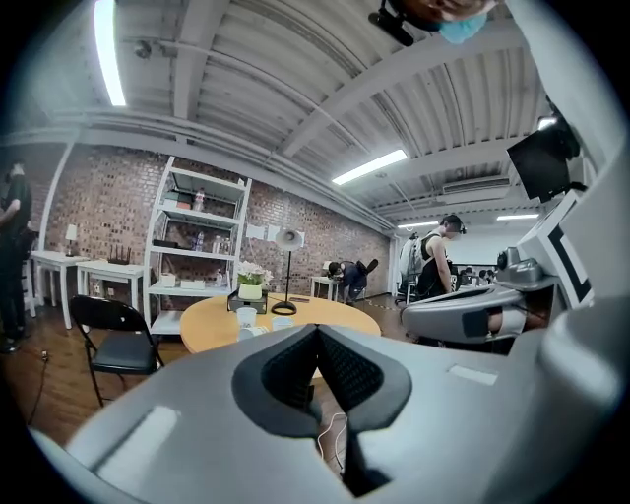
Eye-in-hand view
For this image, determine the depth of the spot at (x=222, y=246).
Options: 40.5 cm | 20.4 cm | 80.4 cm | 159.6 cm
159.6 cm

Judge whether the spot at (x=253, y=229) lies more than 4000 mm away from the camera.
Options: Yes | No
No

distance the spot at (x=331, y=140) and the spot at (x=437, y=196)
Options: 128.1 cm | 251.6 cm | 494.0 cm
251.6 cm

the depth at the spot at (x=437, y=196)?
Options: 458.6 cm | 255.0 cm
255.0 cm

